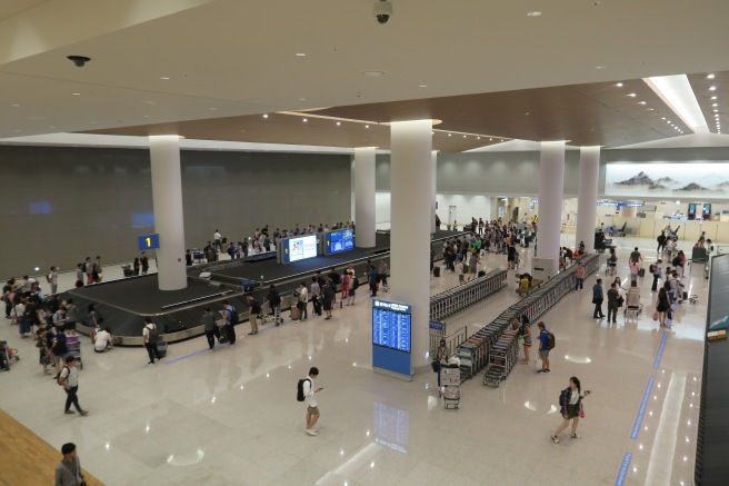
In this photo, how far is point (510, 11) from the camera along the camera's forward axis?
11.9ft

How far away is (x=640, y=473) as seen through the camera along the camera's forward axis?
7.75 metres

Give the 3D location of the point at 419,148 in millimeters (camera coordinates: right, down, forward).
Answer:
(1327, -2279, 11922)

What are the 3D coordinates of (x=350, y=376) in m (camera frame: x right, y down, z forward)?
(-0.33, 3.17, 11.76)

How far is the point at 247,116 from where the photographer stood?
533 inches

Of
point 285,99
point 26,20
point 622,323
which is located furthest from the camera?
point 622,323

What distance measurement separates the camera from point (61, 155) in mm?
23203

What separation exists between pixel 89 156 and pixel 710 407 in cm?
2602

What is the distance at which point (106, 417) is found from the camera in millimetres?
9773

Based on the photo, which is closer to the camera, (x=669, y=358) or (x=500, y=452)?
(x=500, y=452)

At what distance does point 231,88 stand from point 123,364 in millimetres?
8962

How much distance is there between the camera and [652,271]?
66.9 feet

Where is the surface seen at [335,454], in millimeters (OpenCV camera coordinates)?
(-497, 3565, 8344)

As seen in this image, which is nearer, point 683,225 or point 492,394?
point 492,394

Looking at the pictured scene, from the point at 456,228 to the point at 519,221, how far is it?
24.4ft

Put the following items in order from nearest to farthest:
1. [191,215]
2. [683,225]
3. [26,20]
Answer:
1. [26,20]
2. [191,215]
3. [683,225]

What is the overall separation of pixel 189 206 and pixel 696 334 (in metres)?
25.5

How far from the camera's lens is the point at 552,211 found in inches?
941

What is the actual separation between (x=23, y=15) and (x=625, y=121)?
16.8 meters

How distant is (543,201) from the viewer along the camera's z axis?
23984 millimetres

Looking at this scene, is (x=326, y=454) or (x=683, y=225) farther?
(x=683, y=225)

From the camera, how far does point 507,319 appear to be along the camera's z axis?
13781 mm

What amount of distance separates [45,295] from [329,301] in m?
11.6
